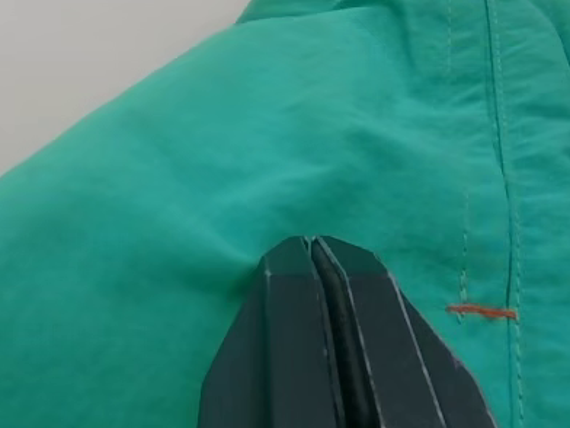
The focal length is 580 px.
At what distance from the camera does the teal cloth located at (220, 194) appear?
10.3 cm

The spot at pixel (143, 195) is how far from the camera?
9.7 cm

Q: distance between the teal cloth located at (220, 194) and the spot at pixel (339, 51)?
5.9 cm

